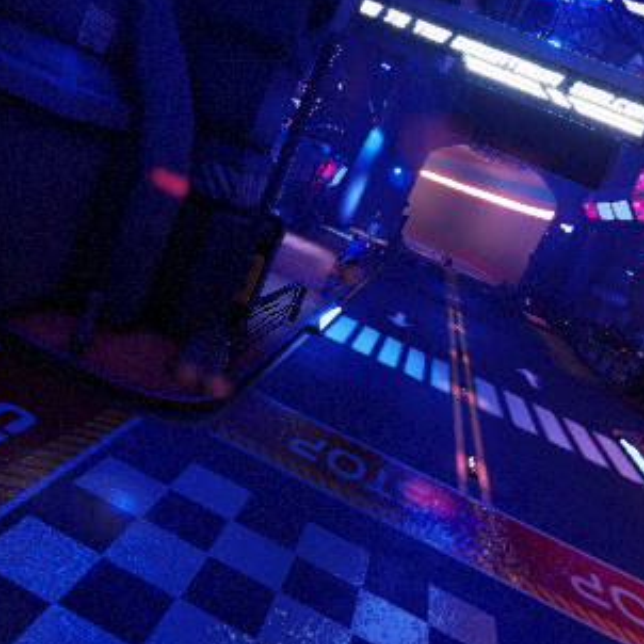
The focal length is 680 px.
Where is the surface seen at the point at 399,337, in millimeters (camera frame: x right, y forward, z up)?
(2640, 24219, -568)

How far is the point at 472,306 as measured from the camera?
4284 centimetres

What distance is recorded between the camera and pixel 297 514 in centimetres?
957

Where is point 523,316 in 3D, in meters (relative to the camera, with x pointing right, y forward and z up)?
(14.20, 49.81, 0.37)

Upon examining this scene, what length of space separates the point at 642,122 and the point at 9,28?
976 cm

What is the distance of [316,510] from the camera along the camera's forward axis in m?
9.93

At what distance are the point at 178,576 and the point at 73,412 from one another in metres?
3.37

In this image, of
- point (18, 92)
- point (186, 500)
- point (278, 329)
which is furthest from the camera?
point (278, 329)

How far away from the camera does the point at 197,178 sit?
13.7 meters

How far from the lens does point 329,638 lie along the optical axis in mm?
7394

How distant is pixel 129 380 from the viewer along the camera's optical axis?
10852 millimetres

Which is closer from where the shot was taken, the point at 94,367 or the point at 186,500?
the point at 186,500

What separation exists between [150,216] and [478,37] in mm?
6229

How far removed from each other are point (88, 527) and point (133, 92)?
797cm

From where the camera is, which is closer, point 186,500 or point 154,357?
point 186,500

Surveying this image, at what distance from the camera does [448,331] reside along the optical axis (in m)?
29.9

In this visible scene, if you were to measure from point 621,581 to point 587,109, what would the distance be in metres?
8.02

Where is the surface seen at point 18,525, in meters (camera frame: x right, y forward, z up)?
(-3.16, 6.88, -2.11)

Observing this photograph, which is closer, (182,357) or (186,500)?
(186,500)

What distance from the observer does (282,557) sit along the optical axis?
8.43m

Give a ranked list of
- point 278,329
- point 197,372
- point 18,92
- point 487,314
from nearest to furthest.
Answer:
1. point 18,92
2. point 197,372
3. point 278,329
4. point 487,314

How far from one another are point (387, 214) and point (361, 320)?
37.9 meters

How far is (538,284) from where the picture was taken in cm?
5950
